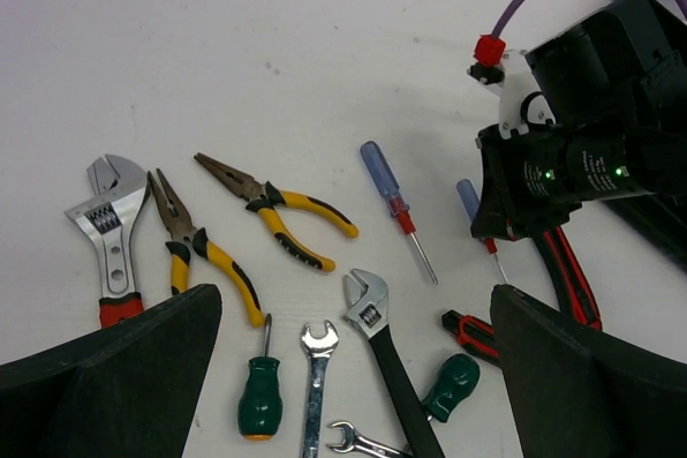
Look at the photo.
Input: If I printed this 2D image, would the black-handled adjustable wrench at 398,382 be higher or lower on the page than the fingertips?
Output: Lower.
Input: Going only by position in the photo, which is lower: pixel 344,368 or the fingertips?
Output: Pixel 344,368.
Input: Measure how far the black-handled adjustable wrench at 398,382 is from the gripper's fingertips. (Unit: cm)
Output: About 25.1 cm.
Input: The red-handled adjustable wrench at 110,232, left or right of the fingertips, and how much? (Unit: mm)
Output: Left: 204 mm.
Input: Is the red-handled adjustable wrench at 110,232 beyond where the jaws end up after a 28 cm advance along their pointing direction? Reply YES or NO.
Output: NO.
